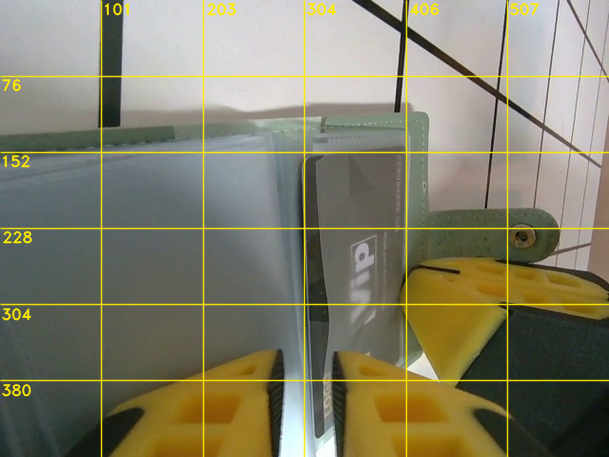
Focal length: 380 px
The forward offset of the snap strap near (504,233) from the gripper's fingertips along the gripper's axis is 6 centimeters.
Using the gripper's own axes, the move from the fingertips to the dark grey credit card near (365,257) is 2 centimeters to the right, 1 centimeter up and 4 centimeters forward.
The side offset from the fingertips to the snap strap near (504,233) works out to 8 centimeters to the right.
